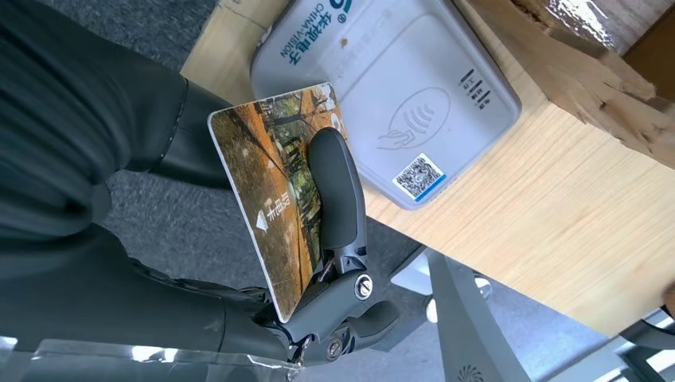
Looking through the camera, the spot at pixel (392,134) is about 163 millimeters away.
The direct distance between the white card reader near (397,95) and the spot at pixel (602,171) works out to 205 millimeters.
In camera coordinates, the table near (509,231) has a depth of 274 millimeters.
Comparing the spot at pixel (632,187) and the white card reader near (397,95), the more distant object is the spot at pixel (632,187).
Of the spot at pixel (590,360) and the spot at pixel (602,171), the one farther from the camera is the spot at pixel (590,360).
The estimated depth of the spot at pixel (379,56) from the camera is 141 millimeters.
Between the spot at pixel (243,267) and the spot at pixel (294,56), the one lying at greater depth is the spot at pixel (243,267).
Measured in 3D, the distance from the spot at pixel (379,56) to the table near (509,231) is 200 millimeters.
